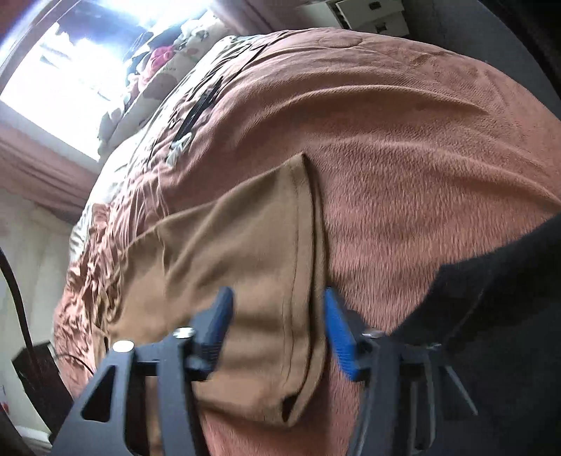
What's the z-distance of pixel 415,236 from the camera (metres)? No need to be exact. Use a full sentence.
The distance from the camera to pixel 415,236 is 0.11 metres.
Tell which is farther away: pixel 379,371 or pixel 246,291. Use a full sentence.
Of pixel 379,371 and pixel 246,291, the one sitting further away is pixel 246,291.
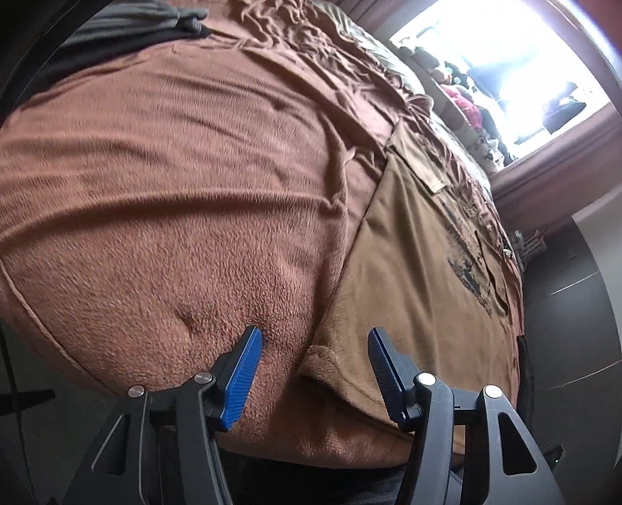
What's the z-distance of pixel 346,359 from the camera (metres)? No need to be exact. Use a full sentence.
The distance from the camera to pixel 346,359 is 0.13 metres.
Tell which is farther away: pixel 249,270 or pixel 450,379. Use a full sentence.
Of pixel 249,270 and pixel 450,379, the one sitting further away is pixel 450,379.
